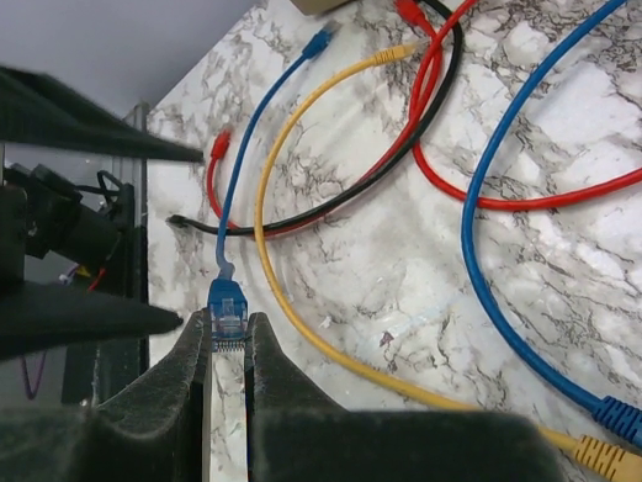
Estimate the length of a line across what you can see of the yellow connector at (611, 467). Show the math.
True size ≈ 1.2 cm
Opposite edges: (607, 479), (620, 447)
Size in the image = √((620 − 607)² + (479 − 447)²) = 35 px
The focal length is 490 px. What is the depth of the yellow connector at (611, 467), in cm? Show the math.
Depth = focal length × true size ÷ size in the image = 490 × 1.2 ÷ 35 = 16.8 cm
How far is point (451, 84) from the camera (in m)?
0.33
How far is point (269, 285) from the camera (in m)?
0.36
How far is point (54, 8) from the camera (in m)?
0.64
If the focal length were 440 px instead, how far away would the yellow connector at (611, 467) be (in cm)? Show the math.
Depth = focal length × true size ÷ size in the image = 440 × 1.2 ÷ 35 = 15.1 cm
